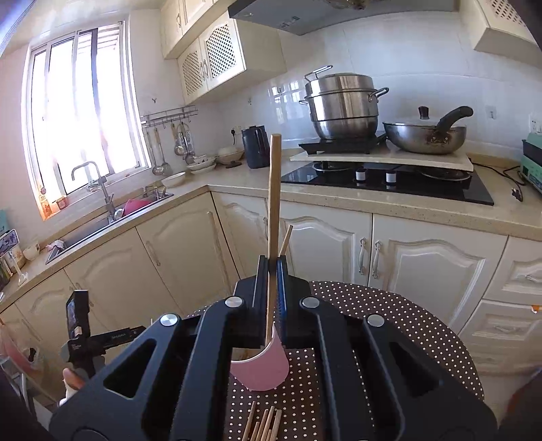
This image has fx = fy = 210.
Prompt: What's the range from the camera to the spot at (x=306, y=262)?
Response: 30.7 inches.

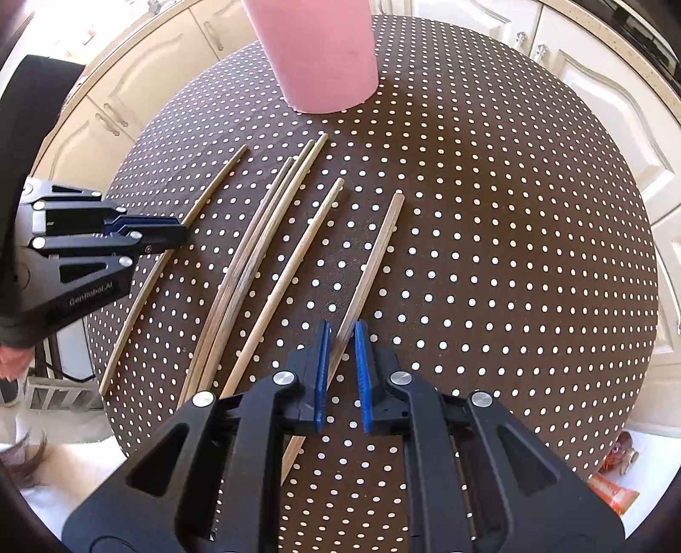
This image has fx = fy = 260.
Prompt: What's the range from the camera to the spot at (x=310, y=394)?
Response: 2.9 inches.

